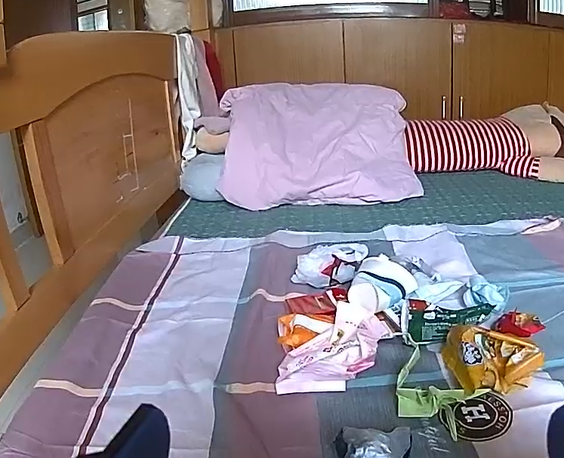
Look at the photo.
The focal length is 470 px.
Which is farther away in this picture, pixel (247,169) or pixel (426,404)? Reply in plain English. It would be pixel (247,169).
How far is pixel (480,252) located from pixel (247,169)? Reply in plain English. They're about 0.580 meters apart.
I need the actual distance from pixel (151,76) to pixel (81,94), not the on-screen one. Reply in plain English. Roughly 0.355 meters in a straight line.
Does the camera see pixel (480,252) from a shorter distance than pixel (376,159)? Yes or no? yes
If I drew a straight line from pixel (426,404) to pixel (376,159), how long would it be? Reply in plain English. Approximately 0.790 meters.
